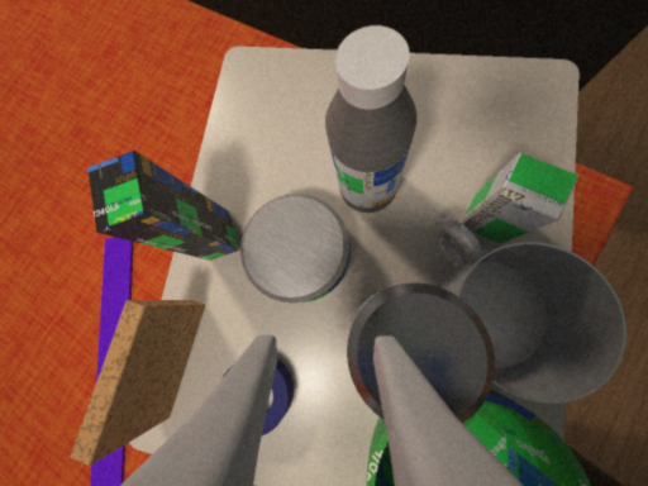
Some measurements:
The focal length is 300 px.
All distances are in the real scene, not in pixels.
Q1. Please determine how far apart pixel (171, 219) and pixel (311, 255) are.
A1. Approximately 9.5 centimetres

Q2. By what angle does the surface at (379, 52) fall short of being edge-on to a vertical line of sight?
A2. Approximately 90°

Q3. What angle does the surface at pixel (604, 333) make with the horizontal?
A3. Approximately 89°

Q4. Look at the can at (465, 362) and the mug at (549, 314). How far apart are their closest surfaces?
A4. Approximately 0.5 centimetres

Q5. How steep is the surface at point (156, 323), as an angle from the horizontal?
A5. Approximately 90°

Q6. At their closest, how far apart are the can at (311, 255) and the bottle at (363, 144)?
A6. Approximately 1.5 centimetres

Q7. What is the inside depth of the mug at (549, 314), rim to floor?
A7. Approximately 6.4 centimetres

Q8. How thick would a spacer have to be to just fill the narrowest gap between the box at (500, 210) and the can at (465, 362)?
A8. Approximately 7.2 centimetres

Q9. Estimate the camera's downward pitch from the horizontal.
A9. Approximately 77°

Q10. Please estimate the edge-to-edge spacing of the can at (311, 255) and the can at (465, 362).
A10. Approximately 2.5 centimetres

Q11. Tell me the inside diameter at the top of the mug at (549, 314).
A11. Approximately 8.3 centimetres

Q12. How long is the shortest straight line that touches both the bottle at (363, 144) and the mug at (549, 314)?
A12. Approximately 3.9 centimetres

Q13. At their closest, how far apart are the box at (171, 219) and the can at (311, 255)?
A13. Approximately 1.4 centimetres

